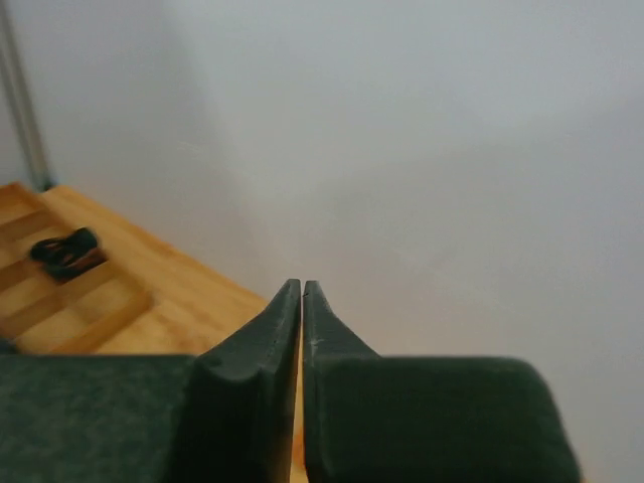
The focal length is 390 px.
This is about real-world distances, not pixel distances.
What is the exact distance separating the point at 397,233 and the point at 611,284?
0.244 m

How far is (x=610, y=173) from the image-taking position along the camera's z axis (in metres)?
0.375

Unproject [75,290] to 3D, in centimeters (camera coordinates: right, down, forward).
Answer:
(-37.3, 7.9, 59.4)

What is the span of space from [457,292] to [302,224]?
23.6 centimetres

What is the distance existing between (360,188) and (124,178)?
1.470ft

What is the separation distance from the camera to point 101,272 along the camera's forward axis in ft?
2.049

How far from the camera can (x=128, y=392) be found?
1.26 inches

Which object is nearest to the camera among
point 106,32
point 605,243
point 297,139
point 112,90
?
point 605,243

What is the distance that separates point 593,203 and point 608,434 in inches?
14.55

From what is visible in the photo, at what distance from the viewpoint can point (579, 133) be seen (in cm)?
36.8

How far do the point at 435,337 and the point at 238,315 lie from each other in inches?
12.66

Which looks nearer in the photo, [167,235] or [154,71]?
[154,71]

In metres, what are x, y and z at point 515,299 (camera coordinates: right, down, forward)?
(0.249, 0.077, 0.493)

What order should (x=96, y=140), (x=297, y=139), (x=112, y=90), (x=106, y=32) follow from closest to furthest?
1. (x=297, y=139)
2. (x=106, y=32)
3. (x=112, y=90)
4. (x=96, y=140)

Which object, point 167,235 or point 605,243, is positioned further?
point 167,235

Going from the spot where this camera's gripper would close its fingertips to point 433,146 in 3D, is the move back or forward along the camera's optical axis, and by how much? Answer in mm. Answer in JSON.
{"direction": "forward", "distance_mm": 284}

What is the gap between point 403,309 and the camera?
58.3 cm

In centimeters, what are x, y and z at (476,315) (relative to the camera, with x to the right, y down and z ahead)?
(21.5, 10.5, 53.3)

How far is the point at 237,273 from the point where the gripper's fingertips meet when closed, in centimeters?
57.2

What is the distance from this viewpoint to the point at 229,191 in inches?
23.68

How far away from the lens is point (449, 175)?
44.3 centimetres

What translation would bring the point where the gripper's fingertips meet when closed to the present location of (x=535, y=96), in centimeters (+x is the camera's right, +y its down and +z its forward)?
(21.2, -15.5, 21.8)

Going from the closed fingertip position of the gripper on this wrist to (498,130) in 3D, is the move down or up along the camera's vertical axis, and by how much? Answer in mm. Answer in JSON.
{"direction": "up", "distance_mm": 130}

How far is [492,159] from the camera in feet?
1.359

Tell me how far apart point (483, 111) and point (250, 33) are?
0.904ft

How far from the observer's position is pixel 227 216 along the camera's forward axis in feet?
2.079

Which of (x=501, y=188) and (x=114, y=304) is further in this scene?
(x=114, y=304)
